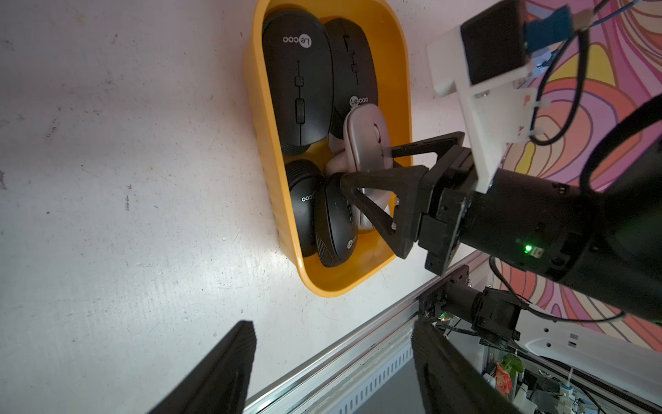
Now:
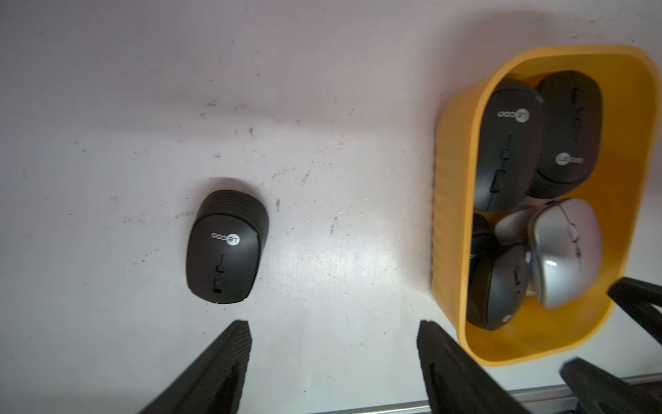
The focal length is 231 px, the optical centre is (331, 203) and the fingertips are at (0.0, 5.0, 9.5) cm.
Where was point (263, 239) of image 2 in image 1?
out of view
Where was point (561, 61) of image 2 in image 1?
[330, 5]
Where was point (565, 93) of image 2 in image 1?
[338, 39]
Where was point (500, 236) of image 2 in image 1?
[331, 175]
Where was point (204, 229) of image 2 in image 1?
out of view
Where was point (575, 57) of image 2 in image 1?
[339, 2]
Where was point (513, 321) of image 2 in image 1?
[356, 245]
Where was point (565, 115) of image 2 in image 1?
[343, 60]
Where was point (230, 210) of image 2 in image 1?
out of view
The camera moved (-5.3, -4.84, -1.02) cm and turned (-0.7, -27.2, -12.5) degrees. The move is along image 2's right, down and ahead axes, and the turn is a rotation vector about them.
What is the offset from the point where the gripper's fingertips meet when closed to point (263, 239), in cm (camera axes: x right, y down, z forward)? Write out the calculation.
Match in image 1: out of view, so can't triangulate
Estimated depth ≈ 19.5 cm
Right of the camera ≈ -5.7 cm
Down from the camera ≈ 2.8 cm
Offset = (right, down, depth) − fingertips = (-5.7, 2.8, 19.5) − (0.0, 5.0, 9.5) = (-5.7, -2.2, 10.0) cm
Between the fingers? no
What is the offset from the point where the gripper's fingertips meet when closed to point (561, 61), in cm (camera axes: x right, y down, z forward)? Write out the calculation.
Match in image 1: (330, 5)
Lens distortion: small
Without the rotation = (330, 5) rotated by (0.7, 27.2, 12.5) degrees = (504, -17)
Disparity in y = -17 − 61 = -78 px
Pixels from centre = -17 − 203 = -220 px
Depth = (focal length × move down − pixels from centre × move ahead) / disparity = (231 × (-4.84) − (-220) × (-1.02)) / (-78) = (-1118.04 − 224.4) / (-78) = -1342.44 / (-78) = 17.2 cm
Right of the camera ≈ 17.2 cm
Down from the camera ≈ -9.9 cm
Offset = (right, down, depth) − fingertips = (17.2, -9.9, 17.2) − (0.0, 5.0, 9.5) = (17.2, -14.9, 7.7) cm
Between the fingers? no
